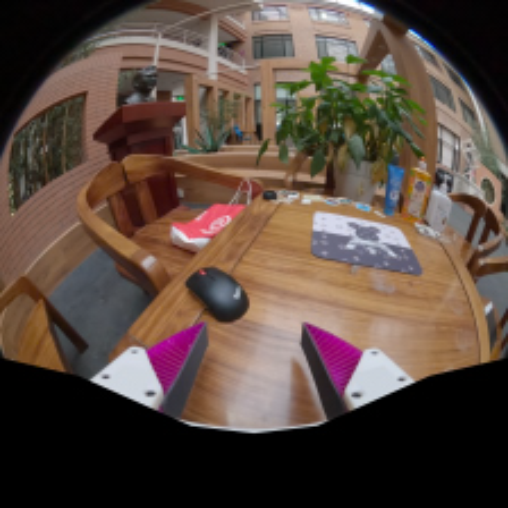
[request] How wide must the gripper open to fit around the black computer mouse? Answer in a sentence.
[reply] The width across the black computer mouse works out to 0.051 meters.
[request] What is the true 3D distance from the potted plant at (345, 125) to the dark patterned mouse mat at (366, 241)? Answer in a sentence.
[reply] Measured point to point, the potted plant and the dark patterned mouse mat are 0.704 meters apart.
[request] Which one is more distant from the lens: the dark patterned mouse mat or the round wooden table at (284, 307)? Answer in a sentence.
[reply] Given the dark patterned mouse mat and the round wooden table, the farther one from the lens is the dark patterned mouse mat.
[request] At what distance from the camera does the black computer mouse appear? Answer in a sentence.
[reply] The image puts the black computer mouse at a depth of 0.249 meters.
